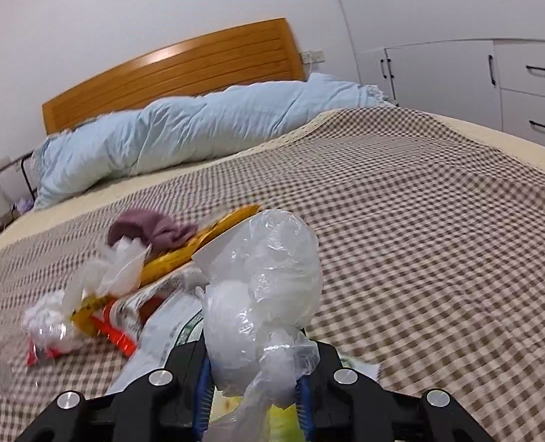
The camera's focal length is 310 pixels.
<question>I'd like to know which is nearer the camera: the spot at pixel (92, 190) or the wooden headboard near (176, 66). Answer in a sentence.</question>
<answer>The nearer one is the spot at pixel (92, 190).</answer>
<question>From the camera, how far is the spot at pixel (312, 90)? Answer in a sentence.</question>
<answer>I'd say 89.0 cm.</answer>
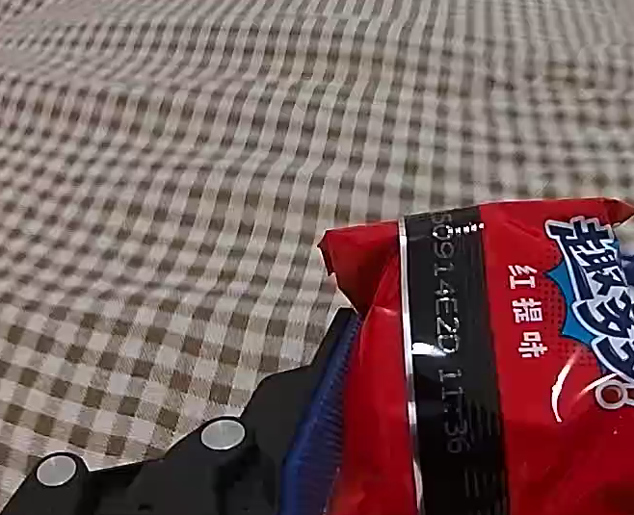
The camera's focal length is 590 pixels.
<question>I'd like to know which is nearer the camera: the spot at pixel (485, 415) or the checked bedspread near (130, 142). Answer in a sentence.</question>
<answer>The nearer one is the spot at pixel (485, 415).</answer>
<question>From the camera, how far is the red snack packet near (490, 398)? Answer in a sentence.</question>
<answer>I'd say 9.3 cm.</answer>
